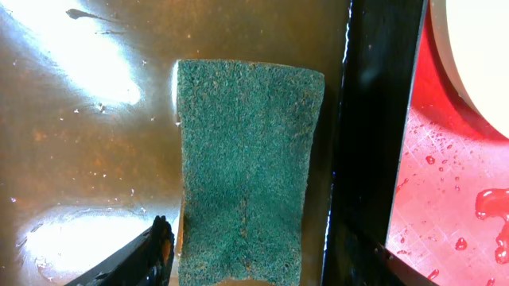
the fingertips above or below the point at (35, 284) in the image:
above
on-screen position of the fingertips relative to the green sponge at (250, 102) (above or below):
below
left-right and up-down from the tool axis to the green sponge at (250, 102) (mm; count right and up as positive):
(-1, 45)
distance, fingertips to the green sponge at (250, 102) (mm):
48
